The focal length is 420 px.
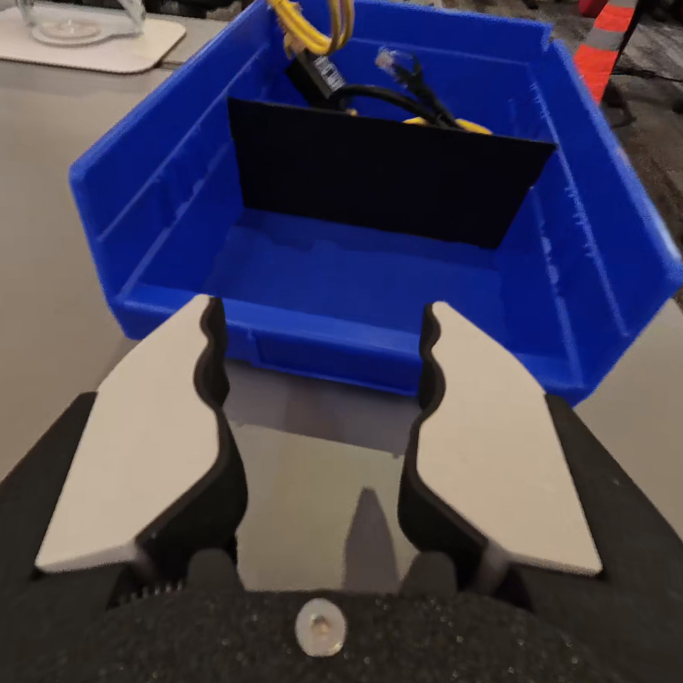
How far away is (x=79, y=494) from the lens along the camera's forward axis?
0.066 m

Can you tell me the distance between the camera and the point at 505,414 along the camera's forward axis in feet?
0.282

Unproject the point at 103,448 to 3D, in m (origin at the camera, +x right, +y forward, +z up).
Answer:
(-0.043, 0.074, -0.019)

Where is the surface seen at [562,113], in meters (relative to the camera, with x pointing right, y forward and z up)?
(0.129, 0.251, 0.133)

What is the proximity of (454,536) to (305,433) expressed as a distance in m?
0.140

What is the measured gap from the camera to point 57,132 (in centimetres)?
34.9

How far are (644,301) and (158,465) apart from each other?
0.529 ft

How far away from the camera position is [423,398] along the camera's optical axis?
10.9 centimetres

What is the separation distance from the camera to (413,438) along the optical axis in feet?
0.263

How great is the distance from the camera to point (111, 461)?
7.2 cm

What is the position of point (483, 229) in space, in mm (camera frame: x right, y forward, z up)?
(96, 290, 76)

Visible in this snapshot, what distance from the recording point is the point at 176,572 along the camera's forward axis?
0.067 meters

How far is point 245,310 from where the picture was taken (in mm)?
179

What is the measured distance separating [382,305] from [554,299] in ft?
0.307

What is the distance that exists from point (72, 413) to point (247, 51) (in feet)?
0.935

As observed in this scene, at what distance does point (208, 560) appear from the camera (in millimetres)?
58

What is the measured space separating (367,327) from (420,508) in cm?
11.3

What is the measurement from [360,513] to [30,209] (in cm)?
29.9
